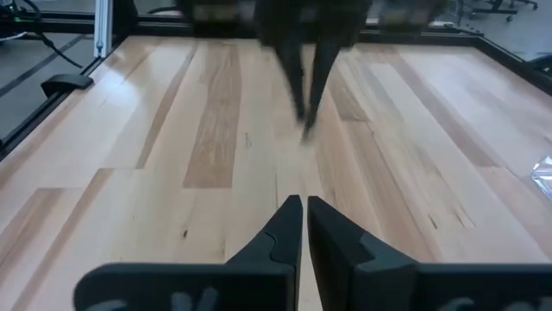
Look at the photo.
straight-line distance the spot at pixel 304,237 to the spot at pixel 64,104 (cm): 34.6
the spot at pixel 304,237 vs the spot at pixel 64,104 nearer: spot at pixel 304,237
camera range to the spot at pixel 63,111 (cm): 34.3
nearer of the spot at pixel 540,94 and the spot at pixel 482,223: spot at pixel 482,223
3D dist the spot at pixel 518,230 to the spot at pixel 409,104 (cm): 20.9
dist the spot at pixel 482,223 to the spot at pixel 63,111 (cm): 47.2
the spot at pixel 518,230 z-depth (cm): 24.5
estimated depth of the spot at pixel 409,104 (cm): 39.9
